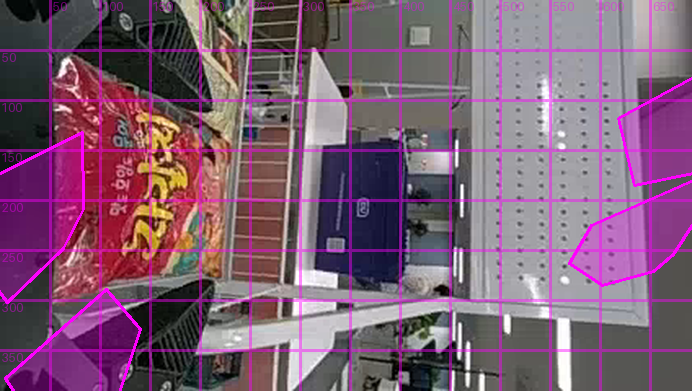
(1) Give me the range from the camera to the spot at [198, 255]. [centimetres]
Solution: 36.6 cm
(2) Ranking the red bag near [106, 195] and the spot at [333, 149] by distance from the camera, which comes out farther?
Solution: the spot at [333, 149]
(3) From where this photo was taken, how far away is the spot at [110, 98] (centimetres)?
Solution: 27.2 cm
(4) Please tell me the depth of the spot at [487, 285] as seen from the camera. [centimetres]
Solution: 42.5 cm
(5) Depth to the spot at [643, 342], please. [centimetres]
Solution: 228.3 cm
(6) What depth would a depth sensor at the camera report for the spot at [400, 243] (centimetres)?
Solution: 133.0 cm
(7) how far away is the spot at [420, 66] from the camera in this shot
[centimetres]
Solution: 222.2 cm
